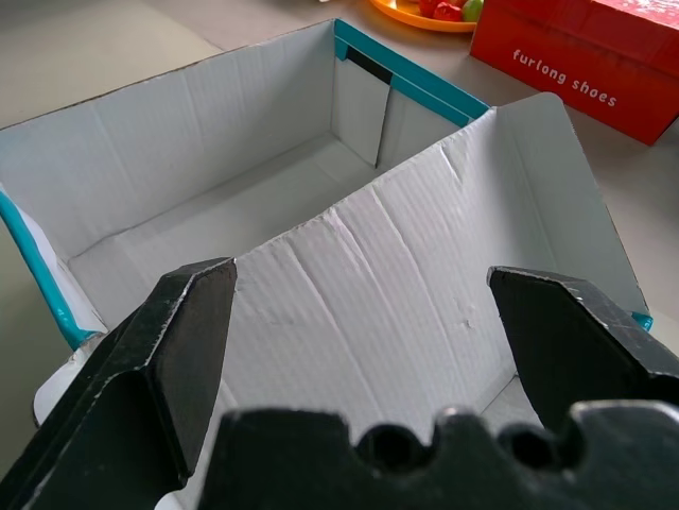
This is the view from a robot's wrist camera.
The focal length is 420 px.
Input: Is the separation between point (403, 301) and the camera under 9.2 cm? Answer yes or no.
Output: No.
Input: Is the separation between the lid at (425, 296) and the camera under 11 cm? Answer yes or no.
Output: No.
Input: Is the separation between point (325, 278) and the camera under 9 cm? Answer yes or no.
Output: No.
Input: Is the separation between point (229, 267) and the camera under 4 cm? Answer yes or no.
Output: No.
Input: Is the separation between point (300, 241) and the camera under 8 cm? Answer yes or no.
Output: No.
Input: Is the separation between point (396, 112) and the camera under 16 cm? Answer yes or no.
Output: No.
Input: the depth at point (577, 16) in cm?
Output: It's roughly 34.7 cm from the lens.
